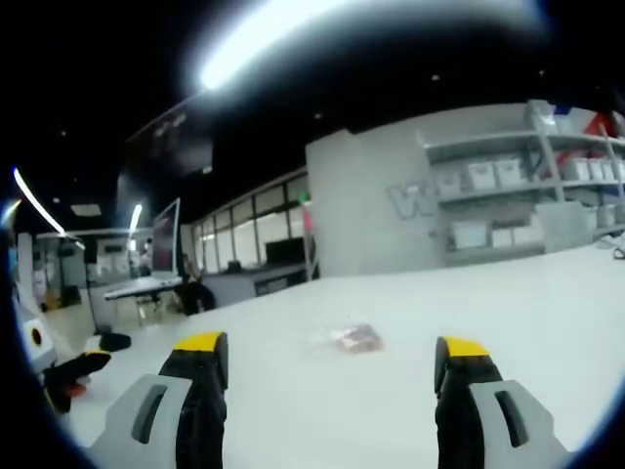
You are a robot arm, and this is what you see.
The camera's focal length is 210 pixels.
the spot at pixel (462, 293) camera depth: 0.5 metres
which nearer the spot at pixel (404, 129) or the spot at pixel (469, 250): the spot at pixel (469, 250)
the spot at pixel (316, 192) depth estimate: 2.9 metres
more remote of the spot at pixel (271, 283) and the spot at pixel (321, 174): the spot at pixel (321, 174)
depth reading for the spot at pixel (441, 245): 2.2 metres
